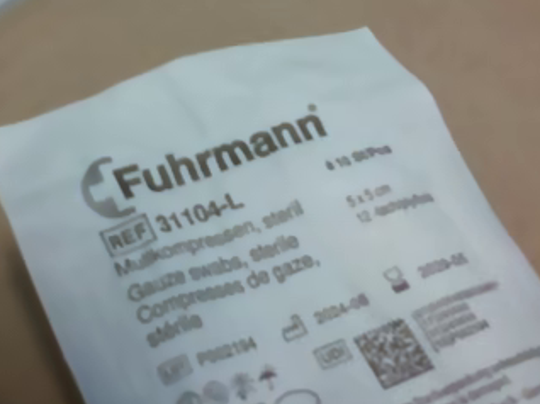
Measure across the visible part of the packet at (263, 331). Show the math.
Physical size ~ 7.0 cm
Edges: (88, 403), (505, 232)
Size in the image = sqrt((505 - 88)**2 + (403 - 232)**2) = 451 px
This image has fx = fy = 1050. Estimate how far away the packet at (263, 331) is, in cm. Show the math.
Distance = focal length * physical size / size in the image = 1050 * 7.0 / 451 = 16.3 cm
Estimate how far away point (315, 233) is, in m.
0.158
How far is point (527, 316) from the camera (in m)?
0.155
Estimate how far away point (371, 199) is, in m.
0.162
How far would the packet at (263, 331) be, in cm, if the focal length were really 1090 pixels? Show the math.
Distance = focal length * physical size / size in the image = 1090 * 7.0 / 451 = 16.9 cm
